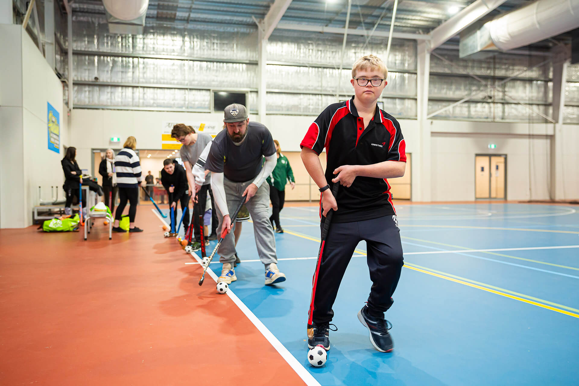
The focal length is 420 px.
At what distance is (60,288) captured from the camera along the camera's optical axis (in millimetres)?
4148

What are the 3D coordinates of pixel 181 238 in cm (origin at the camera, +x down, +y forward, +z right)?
(83, 757, -195)

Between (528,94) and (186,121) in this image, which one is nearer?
(186,121)

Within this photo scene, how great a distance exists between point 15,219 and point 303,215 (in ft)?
26.3

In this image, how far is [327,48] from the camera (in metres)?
22.3

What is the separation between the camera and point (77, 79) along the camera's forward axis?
19.5m

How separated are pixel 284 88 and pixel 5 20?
44.3ft

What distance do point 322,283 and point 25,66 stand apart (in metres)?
10.8

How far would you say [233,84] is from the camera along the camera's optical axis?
2117 cm

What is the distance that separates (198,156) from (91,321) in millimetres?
3392

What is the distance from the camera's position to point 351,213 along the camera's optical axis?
2555mm

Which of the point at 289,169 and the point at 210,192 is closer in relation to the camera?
the point at 210,192

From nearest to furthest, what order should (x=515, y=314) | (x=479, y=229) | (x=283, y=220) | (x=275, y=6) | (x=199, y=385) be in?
(x=199, y=385), (x=515, y=314), (x=479, y=229), (x=283, y=220), (x=275, y=6)

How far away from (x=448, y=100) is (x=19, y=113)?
20602mm

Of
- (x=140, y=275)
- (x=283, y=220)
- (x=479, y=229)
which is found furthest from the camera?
(x=283, y=220)

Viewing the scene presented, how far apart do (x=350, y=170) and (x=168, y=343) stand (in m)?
1.62

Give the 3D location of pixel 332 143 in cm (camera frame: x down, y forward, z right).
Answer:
(-30, 257, 26)

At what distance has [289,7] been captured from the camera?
741 inches

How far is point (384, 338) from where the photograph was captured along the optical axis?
2.58m

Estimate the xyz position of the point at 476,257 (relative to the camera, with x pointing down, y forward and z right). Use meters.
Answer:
(0.88, 5.65, 2.52)

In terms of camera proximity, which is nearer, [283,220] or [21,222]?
[21,222]

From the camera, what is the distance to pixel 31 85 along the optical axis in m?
10.9

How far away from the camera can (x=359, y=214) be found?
2549 mm
